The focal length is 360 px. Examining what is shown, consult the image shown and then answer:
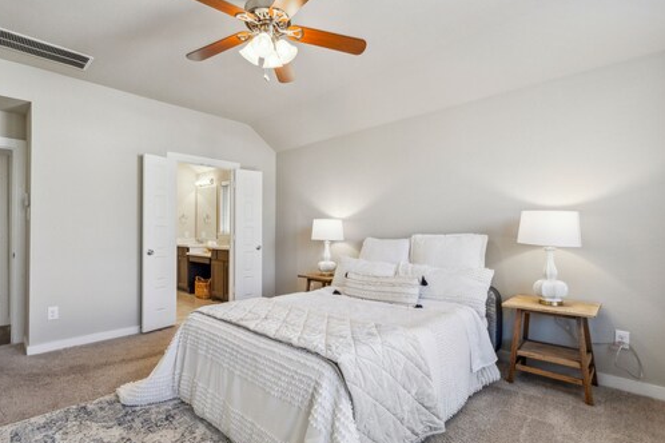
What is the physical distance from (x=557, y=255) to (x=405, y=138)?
1.84 meters

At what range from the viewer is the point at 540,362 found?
2906 millimetres

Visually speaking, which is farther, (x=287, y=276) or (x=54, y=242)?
(x=287, y=276)

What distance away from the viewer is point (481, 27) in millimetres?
2667

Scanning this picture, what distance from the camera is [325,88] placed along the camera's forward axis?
3757mm

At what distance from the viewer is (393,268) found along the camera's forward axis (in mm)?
3224

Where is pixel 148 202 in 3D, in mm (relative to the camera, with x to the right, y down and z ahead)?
(-1989, -205, 3884)

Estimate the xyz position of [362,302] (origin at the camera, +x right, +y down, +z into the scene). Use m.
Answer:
(0.24, 0.65, 2.85)

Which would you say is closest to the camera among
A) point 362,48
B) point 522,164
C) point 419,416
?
point 419,416

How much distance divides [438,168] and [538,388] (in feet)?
6.78

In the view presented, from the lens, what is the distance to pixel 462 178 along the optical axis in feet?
11.3

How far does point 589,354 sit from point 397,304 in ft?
4.51

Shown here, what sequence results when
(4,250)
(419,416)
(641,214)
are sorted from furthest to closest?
(4,250), (641,214), (419,416)

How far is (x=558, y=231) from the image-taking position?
2.53 m

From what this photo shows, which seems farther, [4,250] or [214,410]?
[4,250]

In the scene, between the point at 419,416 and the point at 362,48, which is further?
the point at 362,48

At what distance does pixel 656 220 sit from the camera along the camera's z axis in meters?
2.49

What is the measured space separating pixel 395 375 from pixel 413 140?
2.69 m

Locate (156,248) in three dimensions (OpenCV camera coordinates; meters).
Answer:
(-1.95, 0.31, 3.96)

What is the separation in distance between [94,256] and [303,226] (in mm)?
2470

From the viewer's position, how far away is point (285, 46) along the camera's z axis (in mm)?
2197

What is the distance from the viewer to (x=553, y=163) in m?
2.92

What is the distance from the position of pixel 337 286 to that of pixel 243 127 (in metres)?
2.83
